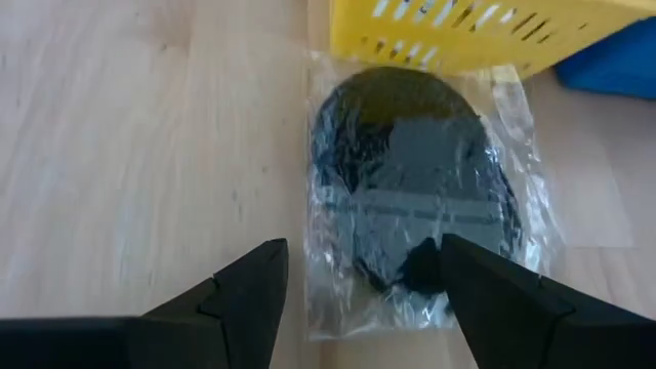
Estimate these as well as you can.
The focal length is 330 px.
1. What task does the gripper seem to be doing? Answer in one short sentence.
It seems to be reaching to pick up a dark item wrapped in clear plastic from the table.
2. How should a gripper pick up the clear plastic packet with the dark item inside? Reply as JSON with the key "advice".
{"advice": "Close the fingers gently on the packet, keeping a firm enough hold that the slippery plastic doesn't slide out, and avoid tearing the wrapping."}
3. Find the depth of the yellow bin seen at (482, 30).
About 12.0 cm
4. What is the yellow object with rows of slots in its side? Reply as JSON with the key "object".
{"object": "plastic basket"}
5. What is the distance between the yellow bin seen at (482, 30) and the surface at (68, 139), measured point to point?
About 14.6 cm
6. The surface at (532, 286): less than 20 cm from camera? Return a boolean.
True
